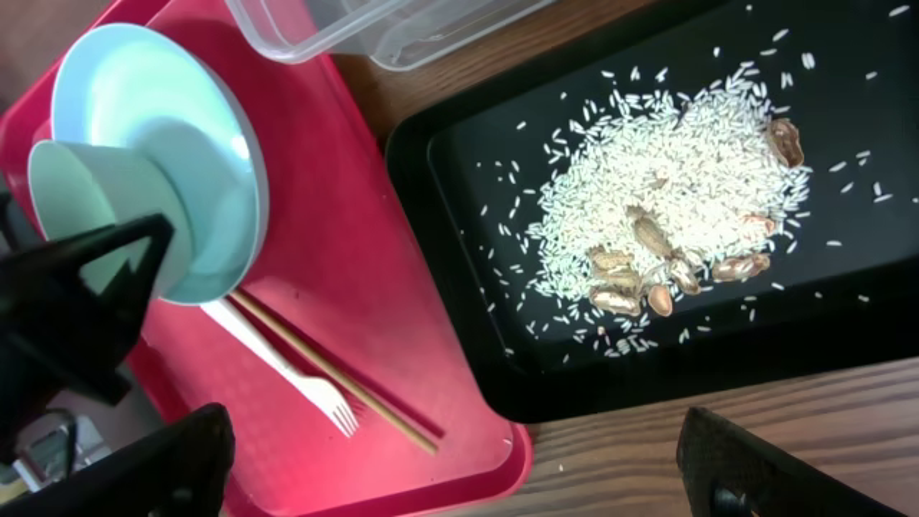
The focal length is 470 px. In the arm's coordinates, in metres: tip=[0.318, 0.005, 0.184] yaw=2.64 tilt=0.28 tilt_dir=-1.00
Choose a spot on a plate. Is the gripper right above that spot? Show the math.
Plate: pixel (141, 99)
Where the gripper would land: (538, 225)
Offset right in the image ~ -0.273 m
Offset up in the image ~ 0.072 m
Image right, in the arm's axes = (cos(yaw), sin(yaw)) = (cos(2.64), sin(2.64)) = (-0.877, 0.481)
Image up, in the arm's axes = (-sin(yaw), cos(yaw)) = (-0.481, -0.877)
Move = offset right * image right + offset up * image up = -0.273 * (-0.877, 0.481) + 0.072 * (-0.481, -0.877) = (0.205, -0.194) m
Target = tip + move = (0.318, 0.005) + (0.205, -0.194) = (0.523, -0.189) m
Distance to move = sqrt(0.205**2 + (-0.194)**2) = 0.282 m
Lined up (within 0.02 m)? 0.282 >= 0.02, so no
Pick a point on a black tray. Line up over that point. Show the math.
Black tray: pixel (812, 335)
Where the gripper would land: (538, 225)
Offset right in the image ~ 0.147 m
Offset up in the image ~ -0.048 m
Image right, in the arm's axes = (cos(yaw), sin(yaw)) = (cos(2.64), sin(2.64)) = (-0.877, 0.481)
Image up, in the arm's axes = (-sin(yaw), cos(yaw)) = (-0.481, -0.877)
Move = offset right * image right + offset up * image up = 0.147 * (-0.877, 0.481) + (-0.048) * (-0.481, -0.877) = (-0.106, 0.113) m
Target = tip + move = (0.318, 0.005) + (-0.106, 0.113) = (0.212, 0.118) m
Distance to move = sqrt((-0.106)**2 + 0.113**2) = 0.155 m
Lined up already (within 0.02 m)? 0.155 >= 0.02, so no
